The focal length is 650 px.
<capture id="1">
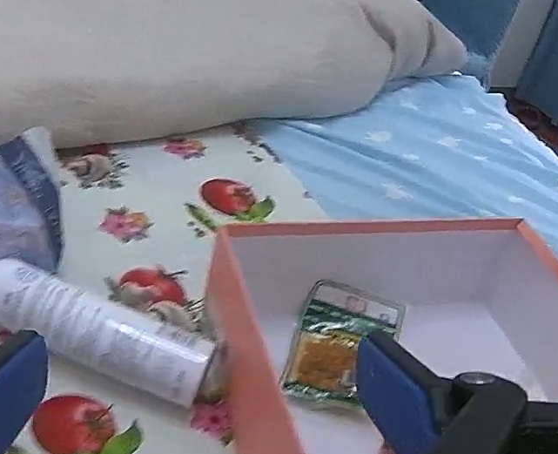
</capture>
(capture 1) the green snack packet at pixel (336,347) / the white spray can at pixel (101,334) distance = 8.5 inches
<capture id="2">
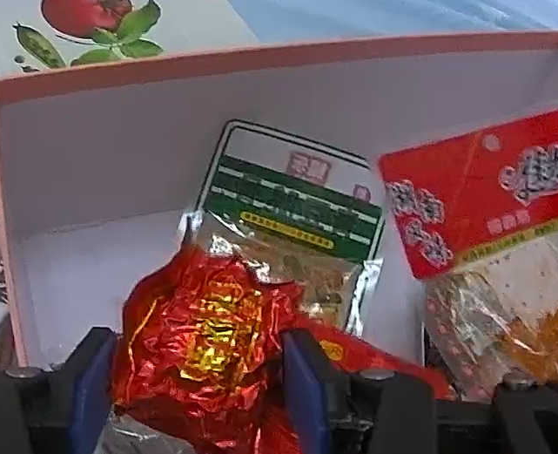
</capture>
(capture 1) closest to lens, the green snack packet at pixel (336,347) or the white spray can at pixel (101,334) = The white spray can
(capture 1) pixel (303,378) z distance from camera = 22.4 inches
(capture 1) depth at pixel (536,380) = 24.9 inches
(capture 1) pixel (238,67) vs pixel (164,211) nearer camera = Pixel (164,211)
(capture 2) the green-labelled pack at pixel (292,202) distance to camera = 13.4 inches
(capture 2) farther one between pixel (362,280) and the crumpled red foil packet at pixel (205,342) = Pixel (362,280)
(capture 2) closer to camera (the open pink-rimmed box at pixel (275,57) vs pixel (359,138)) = The open pink-rimmed box at pixel (275,57)
